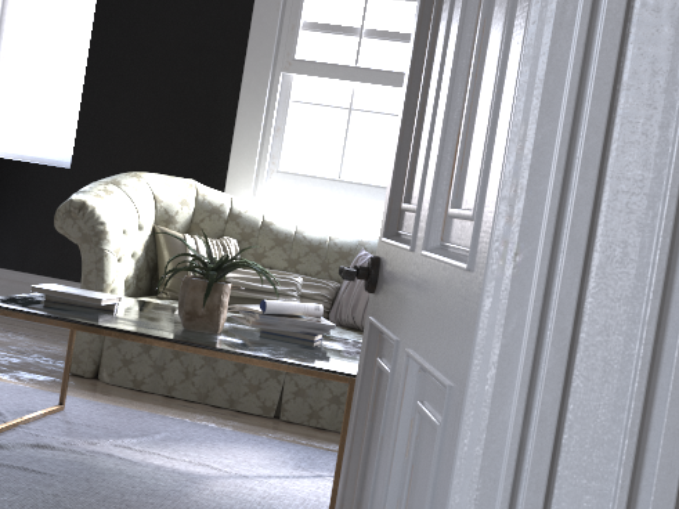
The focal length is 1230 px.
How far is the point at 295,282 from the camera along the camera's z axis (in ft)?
22.6

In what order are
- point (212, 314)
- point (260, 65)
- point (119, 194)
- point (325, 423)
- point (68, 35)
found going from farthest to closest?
point (68, 35) → point (260, 65) → point (119, 194) → point (325, 423) → point (212, 314)

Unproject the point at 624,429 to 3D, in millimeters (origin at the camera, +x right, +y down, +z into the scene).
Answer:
(188, 116, 848)

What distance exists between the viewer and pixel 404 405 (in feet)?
6.76

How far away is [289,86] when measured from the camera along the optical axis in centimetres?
786

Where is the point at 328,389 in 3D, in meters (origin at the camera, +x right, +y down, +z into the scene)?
(-0.06, 0.68, 6.21)

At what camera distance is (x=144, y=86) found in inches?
318

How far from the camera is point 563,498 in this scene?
2.83 feet

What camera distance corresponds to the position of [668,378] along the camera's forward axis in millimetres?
833

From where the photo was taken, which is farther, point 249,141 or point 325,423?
point 249,141

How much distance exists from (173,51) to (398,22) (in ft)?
4.94

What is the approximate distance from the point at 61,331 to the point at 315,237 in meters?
1.96

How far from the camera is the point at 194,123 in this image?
8.03 m

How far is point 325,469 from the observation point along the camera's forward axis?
5241 mm

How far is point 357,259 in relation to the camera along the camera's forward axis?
7.04 meters

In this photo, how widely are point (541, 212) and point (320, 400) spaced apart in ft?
17.7

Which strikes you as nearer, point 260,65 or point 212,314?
point 212,314

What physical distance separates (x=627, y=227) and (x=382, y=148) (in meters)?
6.98

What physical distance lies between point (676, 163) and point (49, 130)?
8095 mm

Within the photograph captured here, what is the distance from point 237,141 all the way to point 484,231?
6.29 m

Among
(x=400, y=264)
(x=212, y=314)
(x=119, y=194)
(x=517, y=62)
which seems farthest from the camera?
(x=119, y=194)

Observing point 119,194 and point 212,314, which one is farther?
point 119,194

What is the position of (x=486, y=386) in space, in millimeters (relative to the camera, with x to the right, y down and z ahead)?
(101, 92, 874)
